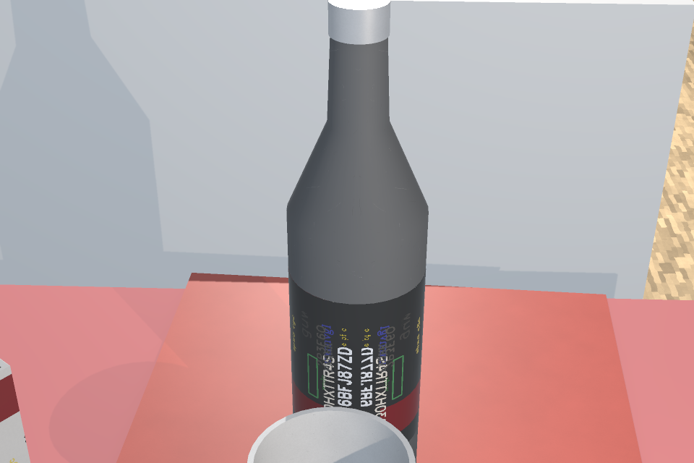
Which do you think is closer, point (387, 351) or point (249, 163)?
point (387, 351)

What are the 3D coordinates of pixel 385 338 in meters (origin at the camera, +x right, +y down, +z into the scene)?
(0.021, 0.058, 0.558)

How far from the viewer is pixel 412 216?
53.4 centimetres

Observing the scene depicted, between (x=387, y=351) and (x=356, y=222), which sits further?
(x=387, y=351)

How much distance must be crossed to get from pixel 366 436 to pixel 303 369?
0.211 feet

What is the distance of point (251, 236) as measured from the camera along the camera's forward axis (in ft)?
3.534

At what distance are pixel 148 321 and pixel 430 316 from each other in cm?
21.3

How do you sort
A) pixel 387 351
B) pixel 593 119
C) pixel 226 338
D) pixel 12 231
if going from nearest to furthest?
pixel 387 351, pixel 226 338, pixel 593 119, pixel 12 231

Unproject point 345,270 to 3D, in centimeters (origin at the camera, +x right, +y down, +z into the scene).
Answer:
(-0.1, 2.0, 53.2)

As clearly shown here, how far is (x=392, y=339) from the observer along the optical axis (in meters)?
0.560

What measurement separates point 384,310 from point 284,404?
0.599 feet

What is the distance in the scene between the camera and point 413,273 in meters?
0.549

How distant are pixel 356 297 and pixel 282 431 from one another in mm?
78

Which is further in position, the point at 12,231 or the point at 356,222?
the point at 12,231

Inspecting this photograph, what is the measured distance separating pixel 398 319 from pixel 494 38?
47.2 centimetres

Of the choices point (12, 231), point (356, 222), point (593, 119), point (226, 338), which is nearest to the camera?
point (356, 222)

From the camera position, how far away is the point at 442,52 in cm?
96.5

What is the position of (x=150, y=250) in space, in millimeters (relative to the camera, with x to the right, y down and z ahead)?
(-207, 20, 1091)

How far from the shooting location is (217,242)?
3.552 ft

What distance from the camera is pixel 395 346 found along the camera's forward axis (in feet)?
1.850

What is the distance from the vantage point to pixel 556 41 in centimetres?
95.6

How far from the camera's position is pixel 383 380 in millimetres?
572

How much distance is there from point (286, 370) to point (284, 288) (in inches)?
4.06
